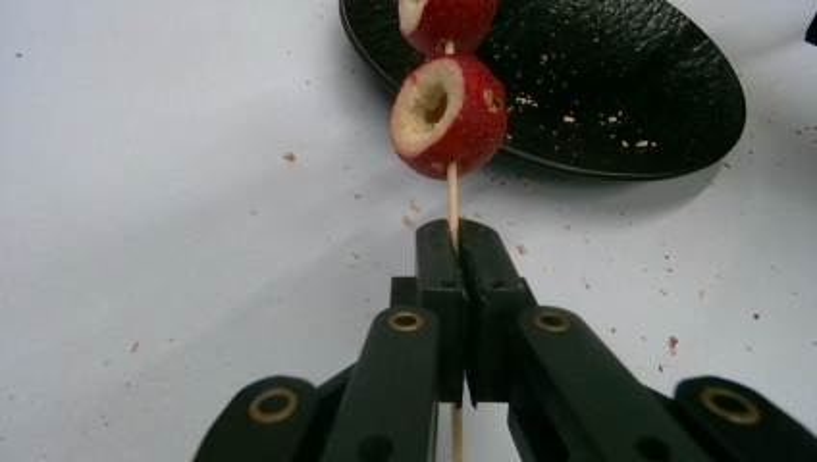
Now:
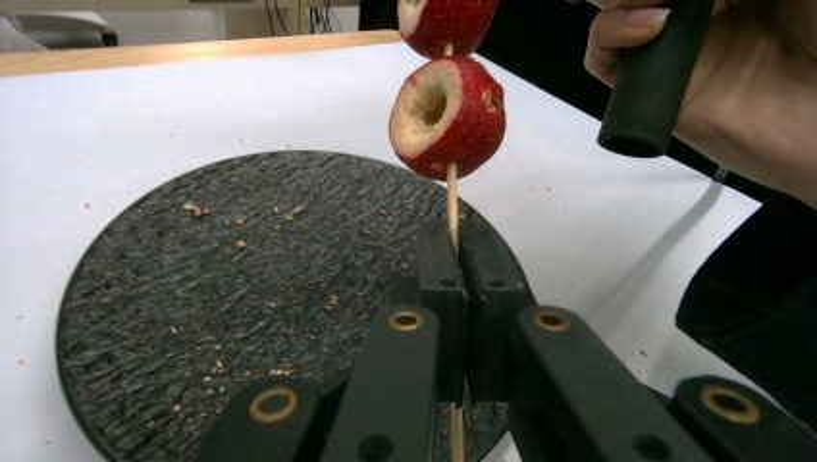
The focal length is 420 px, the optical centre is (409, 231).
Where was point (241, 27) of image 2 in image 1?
out of view
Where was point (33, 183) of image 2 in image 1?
out of view
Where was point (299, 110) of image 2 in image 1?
out of view
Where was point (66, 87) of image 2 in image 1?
out of view
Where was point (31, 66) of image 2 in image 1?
out of view
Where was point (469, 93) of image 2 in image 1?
moved
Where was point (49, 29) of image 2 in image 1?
out of view
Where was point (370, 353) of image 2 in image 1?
on the gripper
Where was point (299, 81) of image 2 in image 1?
out of view
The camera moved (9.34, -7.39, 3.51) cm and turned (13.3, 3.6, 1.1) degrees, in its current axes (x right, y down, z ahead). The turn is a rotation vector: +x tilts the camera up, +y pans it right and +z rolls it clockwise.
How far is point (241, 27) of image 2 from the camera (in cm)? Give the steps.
Match in image 1: out of view, so can't triangulate
Depth ≈ 151.9 cm
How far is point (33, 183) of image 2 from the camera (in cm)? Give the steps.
Match in image 1: out of view, so can't triangulate
Depth ≈ 23.5 cm
